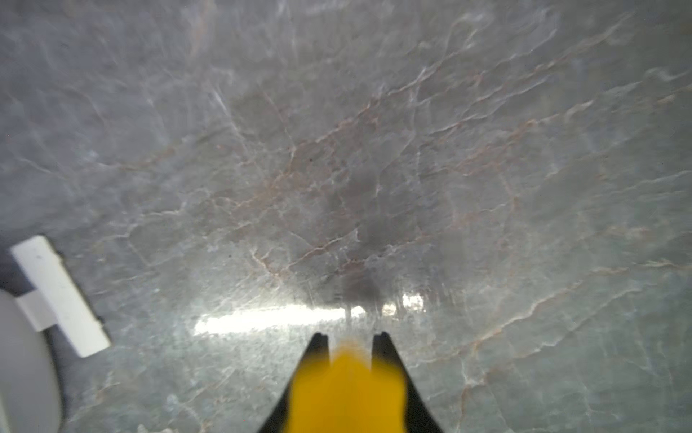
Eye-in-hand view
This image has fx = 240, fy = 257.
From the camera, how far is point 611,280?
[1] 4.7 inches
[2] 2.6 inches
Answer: 1
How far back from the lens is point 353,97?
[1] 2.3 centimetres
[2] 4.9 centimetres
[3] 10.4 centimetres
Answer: 3
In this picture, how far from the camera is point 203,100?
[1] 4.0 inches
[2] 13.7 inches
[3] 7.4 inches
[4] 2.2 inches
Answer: 1
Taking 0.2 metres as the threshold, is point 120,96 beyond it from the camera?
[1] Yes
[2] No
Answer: 2
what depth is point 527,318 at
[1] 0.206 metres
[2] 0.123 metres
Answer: 2
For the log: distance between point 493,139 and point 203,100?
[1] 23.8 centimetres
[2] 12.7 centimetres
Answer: 2
